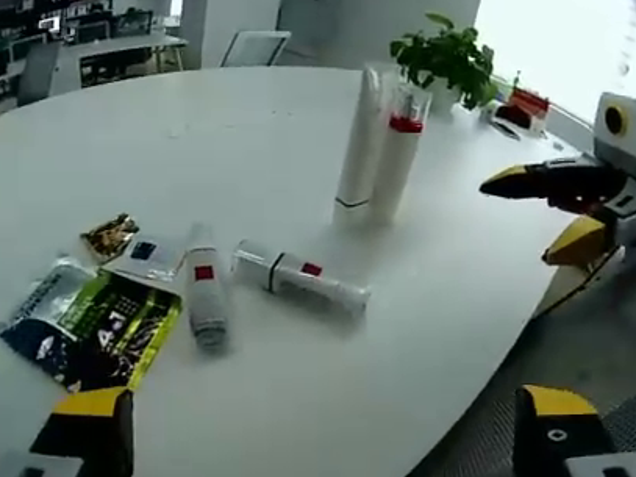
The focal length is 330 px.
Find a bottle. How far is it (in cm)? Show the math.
Position in the image: (280, 272)
Edges: (233, 255), (366, 304)
Size in the image = sqrt((366 - 233)^2 + (304 - 255)^2) = 142 px
True size ≈ 12.5 cm
Depth = focal length * true size / size in the image = 330 * 12.5 / 142 = 29.0 cm
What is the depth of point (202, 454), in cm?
17.0
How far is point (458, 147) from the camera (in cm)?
73.1
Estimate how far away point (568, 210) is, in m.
0.249
